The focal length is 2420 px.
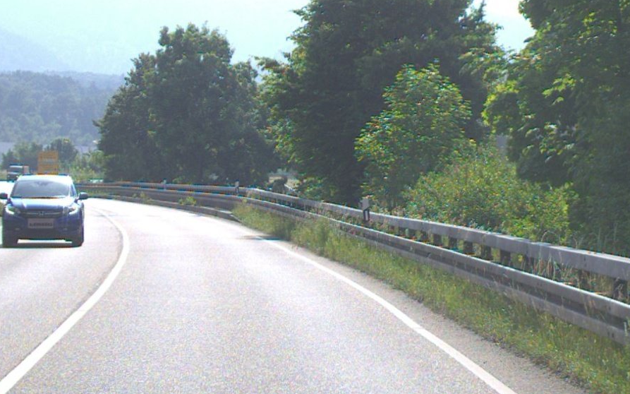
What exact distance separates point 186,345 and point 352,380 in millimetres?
4305

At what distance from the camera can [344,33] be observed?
224 feet

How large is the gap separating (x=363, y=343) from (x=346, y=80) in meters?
43.4

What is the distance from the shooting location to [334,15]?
67678 millimetres

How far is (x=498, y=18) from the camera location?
2656 inches

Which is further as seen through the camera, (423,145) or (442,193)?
(423,145)

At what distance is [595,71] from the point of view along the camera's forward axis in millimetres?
30752

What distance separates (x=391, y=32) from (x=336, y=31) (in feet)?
6.02

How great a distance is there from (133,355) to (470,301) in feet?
20.0

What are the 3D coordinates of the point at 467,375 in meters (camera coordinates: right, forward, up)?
(1.26, 19.96, -1.46)

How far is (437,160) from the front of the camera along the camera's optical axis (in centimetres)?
5788

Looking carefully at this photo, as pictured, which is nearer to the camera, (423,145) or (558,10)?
(558,10)

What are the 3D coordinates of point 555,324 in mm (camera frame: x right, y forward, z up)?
(2246, 22558, -1180)

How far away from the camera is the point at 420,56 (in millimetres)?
65199

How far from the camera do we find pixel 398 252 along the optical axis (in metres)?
42.4

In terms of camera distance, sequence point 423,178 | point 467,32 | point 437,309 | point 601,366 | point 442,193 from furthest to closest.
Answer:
point 467,32, point 423,178, point 442,193, point 437,309, point 601,366

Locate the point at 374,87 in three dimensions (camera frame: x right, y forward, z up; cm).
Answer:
(167, 6741, 304)

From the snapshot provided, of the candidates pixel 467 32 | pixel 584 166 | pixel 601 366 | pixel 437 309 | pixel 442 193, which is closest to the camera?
pixel 601 366

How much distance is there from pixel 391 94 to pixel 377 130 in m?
1.08

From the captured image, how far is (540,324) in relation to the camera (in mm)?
23121

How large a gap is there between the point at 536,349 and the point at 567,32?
1491cm

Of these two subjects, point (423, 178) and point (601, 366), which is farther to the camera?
point (423, 178)

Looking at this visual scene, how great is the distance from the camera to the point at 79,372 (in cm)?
2017
